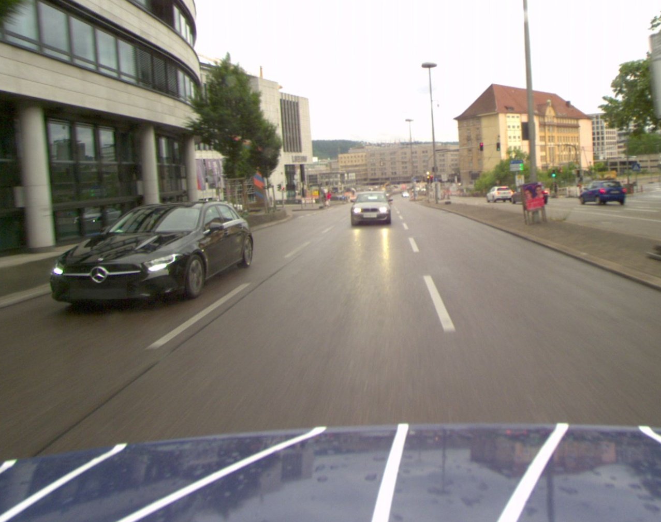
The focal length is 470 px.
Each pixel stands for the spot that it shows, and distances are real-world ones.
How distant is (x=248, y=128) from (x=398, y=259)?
40.2ft

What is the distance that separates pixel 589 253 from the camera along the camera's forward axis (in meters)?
9.06

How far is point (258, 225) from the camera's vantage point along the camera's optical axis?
21.3 m

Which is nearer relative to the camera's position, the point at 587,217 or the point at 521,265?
the point at 521,265

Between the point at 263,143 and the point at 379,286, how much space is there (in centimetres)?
2508

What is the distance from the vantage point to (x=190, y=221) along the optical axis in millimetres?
8795

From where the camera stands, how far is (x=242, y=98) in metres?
20.0

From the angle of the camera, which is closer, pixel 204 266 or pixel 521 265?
pixel 204 266

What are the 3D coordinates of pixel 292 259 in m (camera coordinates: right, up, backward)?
(-0.81, 0.07, -11.66)

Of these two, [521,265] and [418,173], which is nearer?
[521,265]

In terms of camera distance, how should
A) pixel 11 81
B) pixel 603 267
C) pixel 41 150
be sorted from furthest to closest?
pixel 41 150, pixel 11 81, pixel 603 267

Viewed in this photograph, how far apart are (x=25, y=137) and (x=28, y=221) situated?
8.92ft

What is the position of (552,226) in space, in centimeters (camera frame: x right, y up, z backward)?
(693, 102, -1374)

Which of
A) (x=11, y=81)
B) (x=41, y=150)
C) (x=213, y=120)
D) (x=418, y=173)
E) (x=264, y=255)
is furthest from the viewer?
(x=418, y=173)

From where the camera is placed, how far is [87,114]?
1936 cm

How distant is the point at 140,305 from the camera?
6.70m

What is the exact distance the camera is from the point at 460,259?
10265mm

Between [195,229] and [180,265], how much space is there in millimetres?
1862

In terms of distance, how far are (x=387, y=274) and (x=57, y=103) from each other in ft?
45.2

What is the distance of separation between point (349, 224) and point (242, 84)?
7.70 metres

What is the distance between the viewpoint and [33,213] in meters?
17.0

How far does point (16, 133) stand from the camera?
16.4m

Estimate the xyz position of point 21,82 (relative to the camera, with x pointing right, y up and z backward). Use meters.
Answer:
(-9.08, 5.43, -15.15)
